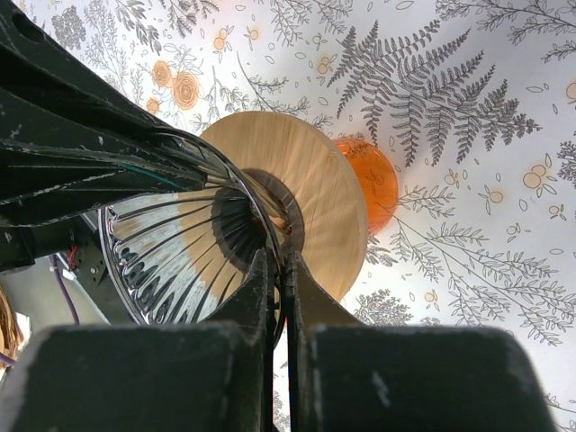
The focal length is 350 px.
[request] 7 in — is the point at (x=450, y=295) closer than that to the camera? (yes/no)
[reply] no
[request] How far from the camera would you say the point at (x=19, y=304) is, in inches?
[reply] Depth: 28 in.
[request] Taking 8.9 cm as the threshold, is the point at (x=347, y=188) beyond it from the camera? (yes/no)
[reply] yes
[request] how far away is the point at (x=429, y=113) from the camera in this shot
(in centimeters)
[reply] Close to 27 cm.
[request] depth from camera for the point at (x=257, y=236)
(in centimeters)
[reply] Depth: 21 cm.
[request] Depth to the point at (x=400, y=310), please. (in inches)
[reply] About 12 in.
